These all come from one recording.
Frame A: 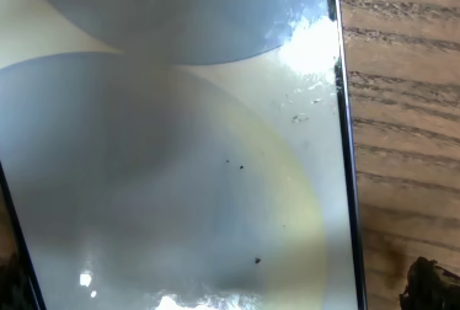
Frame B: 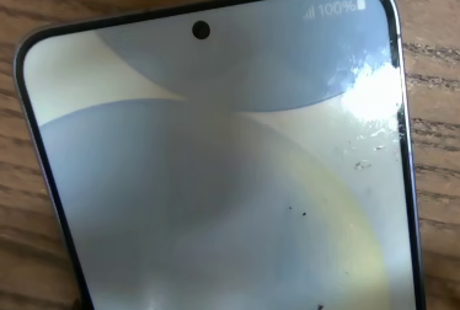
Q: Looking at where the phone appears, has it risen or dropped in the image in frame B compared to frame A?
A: dropped
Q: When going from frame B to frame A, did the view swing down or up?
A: down
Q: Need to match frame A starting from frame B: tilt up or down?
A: down
